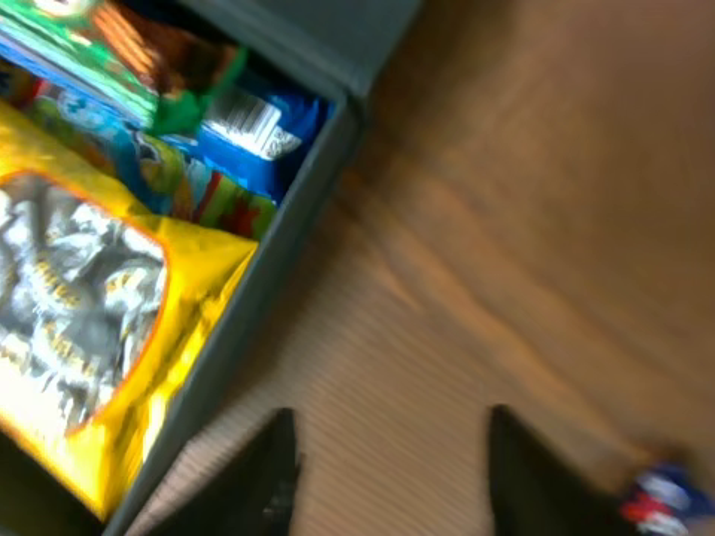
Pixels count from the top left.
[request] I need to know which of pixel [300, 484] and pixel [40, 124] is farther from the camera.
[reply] The farther one is pixel [300, 484].
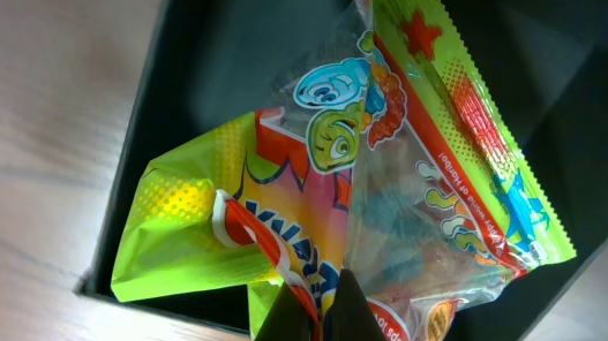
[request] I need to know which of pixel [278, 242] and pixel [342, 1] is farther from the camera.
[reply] The farther one is pixel [342, 1].
